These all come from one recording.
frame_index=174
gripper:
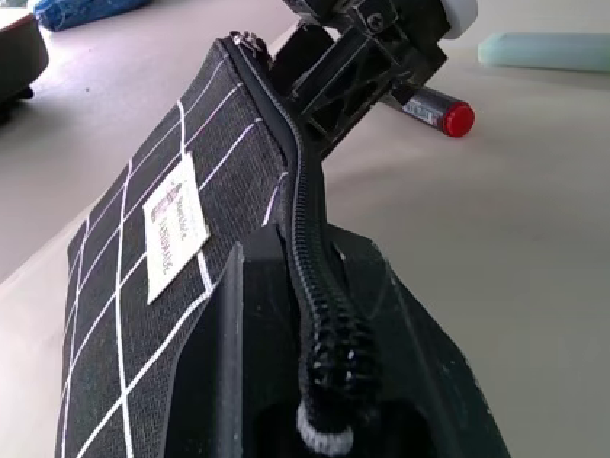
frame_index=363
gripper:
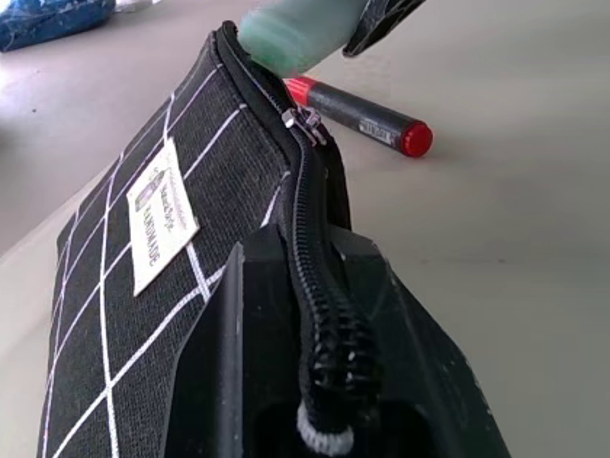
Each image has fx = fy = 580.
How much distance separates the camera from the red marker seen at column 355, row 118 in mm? 307 millimeters
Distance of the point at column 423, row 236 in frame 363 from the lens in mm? 240 millimeters
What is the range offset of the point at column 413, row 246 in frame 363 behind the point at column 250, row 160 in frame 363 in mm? 102 millimeters
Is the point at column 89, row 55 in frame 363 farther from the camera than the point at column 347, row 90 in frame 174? yes
